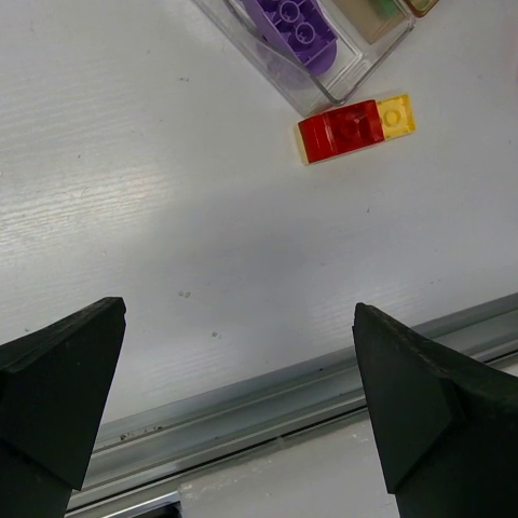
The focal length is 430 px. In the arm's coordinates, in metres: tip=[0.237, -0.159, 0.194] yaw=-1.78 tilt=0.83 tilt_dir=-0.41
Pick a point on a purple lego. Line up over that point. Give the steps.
Purple lego: pixel (292, 26)
Going straight down, the gripper lands at: (195, 265)
Gap right in the picture ≈ 0.057 m
Gap up in the picture ≈ 0.158 m
Picture right, in the arm's axes = (cos(yaw), sin(yaw)) = (cos(-1.78), sin(-1.78)) = (-0.208, -0.978)
Picture up, in the arm's axes = (-sin(yaw), cos(yaw)) = (0.978, -0.208)
Move = gap right · picture right + gap up · picture up = 0.057 · (-0.208, -0.978) + 0.158 · (0.978, -0.208) = (0.143, -0.089) m
Goal = tip + move = (0.237, -0.159) + (0.143, -0.089) = (0.380, -0.248) m
Distance to move = √(0.143² + (-0.089)²) = 0.168 m
Lined up before moving (within 0.02 m)? 0.168 ≥ 0.02, so no
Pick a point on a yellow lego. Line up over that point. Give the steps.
Yellow lego: pixel (398, 123)
Going straight down, the gripper lands at: (195, 265)
Gap right in the picture ≈ 0.161 m
Gap up in the picture ≈ 0.114 m
Picture right, in the arm's axes = (cos(yaw), sin(yaw)) = (cos(-1.78), sin(-1.78)) = (-0.208, -0.978)
Picture up, in the arm's axes = (-sin(yaw), cos(yaw)) = (0.978, -0.208)
Move = gap right · picture right + gap up · picture up = 0.161 · (-0.208, -0.978) + 0.114 · (0.978, -0.208) = (0.078, -0.181) m
Goal = tip + move = (0.237, -0.159) + (0.078, -0.181) = (0.315, -0.340) m
Distance to move = √(0.078² + (-0.181)²) = 0.197 m
Lined up before moving (within 0.02 m)? 0.197 ≥ 0.02, so no
